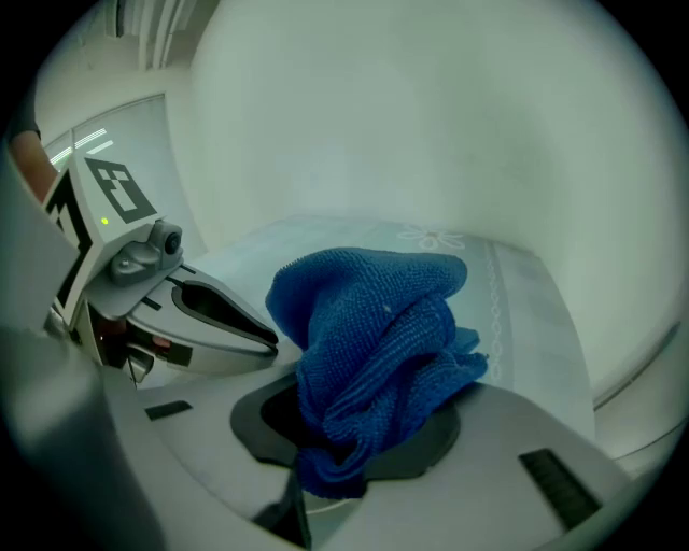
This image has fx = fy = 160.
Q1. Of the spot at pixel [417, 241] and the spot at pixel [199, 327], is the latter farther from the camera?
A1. nope

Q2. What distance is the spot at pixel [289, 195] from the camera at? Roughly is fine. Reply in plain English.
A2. The scene depth at the spot at pixel [289, 195] is 0.63 meters.

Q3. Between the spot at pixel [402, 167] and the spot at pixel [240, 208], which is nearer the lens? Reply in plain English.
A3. Comparing the spot at pixel [240, 208] with the spot at pixel [402, 167], the nearer to the camera is the spot at pixel [402, 167].

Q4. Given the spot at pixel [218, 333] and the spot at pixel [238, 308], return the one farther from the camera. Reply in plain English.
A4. Looking at the spot at pixel [218, 333] and the spot at pixel [238, 308], the one further back is the spot at pixel [238, 308].

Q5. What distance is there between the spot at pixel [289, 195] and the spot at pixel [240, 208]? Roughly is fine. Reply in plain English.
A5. The segment joining the spot at pixel [289, 195] and the spot at pixel [240, 208] has a length of 0.51 meters.

